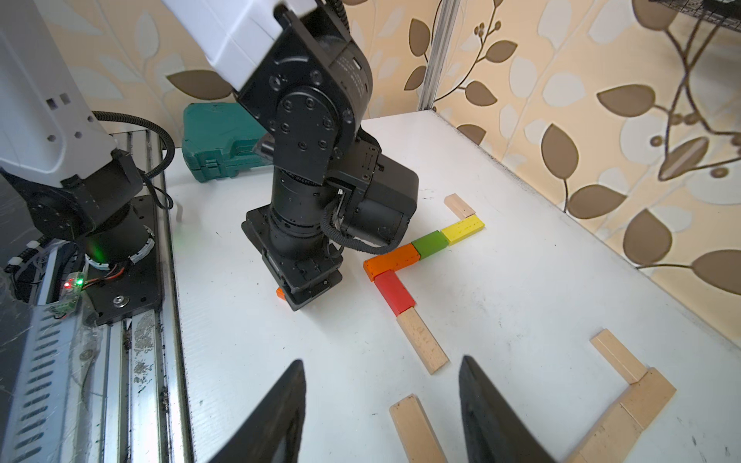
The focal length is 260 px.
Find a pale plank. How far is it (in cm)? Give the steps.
Position in the image: (415, 429)
Opposite edges: (401, 441), (432, 427)
Apparent span = sqrt((432 - 401)**2 + (441 - 427)**2) = 34 px
True span ~ 3.5 cm
Distance = focal length * true span / apparent span = 260 * 3.5 / 34 = 26.8 cm
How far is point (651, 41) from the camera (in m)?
0.407
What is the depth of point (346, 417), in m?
0.279
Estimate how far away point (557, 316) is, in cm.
39.8
